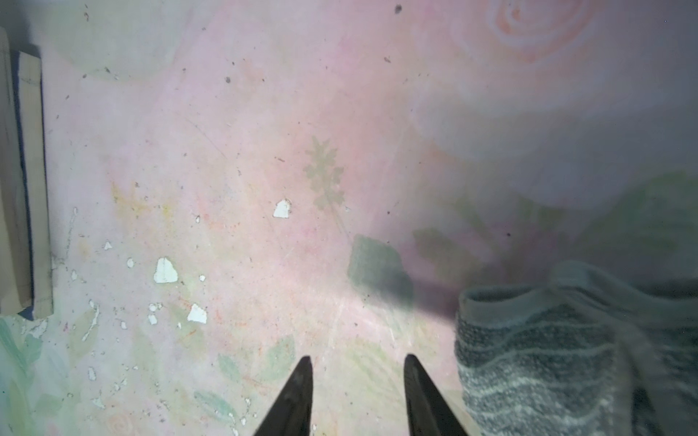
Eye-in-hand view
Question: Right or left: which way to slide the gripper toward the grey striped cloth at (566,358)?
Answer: right

